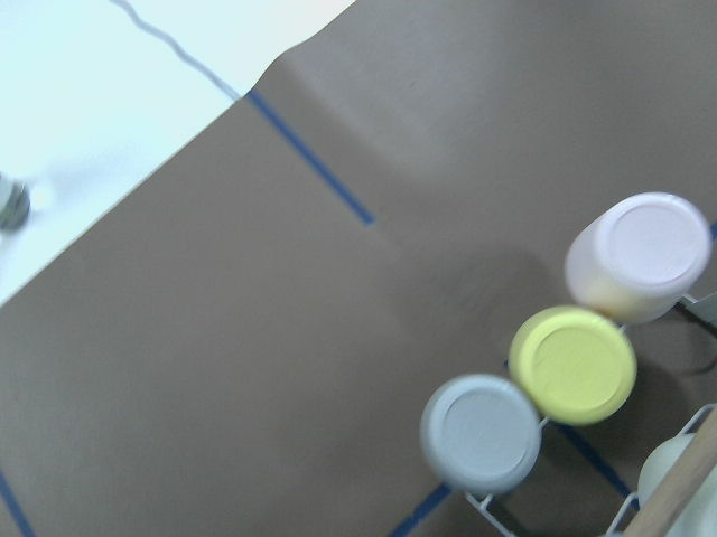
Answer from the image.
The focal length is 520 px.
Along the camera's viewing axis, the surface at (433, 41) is 0.512 m out.
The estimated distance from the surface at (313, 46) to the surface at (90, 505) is 0.497 m.
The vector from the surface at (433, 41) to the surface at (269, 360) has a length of 0.346 m.
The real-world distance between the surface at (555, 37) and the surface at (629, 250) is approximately 0.291 m.
